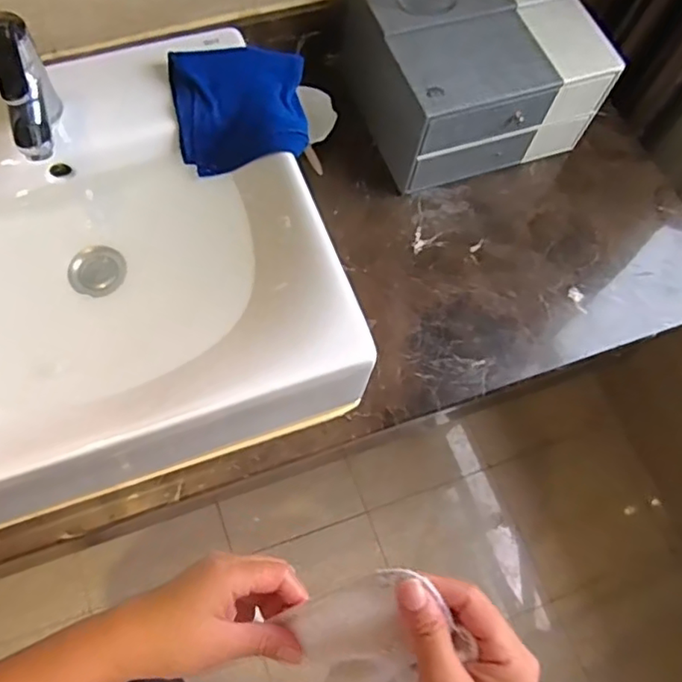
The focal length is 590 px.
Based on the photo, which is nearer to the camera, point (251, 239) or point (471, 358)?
point (251, 239)

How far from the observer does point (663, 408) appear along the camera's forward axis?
1.278m

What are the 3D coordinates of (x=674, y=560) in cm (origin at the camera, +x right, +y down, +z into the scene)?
(72.6, 48.1, 132.0)

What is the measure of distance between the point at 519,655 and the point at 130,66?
0.643 meters

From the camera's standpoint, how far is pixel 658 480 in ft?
4.455

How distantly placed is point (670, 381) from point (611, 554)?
1.276 ft

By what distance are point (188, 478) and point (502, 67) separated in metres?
0.570

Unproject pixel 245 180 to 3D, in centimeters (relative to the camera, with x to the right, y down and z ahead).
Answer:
(-10.2, -16.8, 63.1)

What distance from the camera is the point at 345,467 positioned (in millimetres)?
1262

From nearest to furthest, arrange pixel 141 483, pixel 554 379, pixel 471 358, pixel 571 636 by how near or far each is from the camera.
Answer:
pixel 141 483 < pixel 471 358 < pixel 554 379 < pixel 571 636

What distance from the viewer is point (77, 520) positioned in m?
0.569

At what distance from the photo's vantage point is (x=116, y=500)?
581 mm

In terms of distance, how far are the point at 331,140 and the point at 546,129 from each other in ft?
0.887

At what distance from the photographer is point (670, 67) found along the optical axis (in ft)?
2.919

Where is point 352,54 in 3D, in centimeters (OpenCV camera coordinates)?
(1.3, -37.5, 80.7)

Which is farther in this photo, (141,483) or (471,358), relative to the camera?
(471,358)

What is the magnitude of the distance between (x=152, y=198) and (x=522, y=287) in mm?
442

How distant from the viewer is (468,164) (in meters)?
0.768

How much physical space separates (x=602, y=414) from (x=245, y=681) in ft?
3.187

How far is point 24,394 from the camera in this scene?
52.1 cm

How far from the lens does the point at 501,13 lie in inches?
29.07

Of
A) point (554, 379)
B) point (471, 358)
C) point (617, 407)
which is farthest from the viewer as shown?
point (617, 407)

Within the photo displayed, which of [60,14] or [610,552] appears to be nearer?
[60,14]
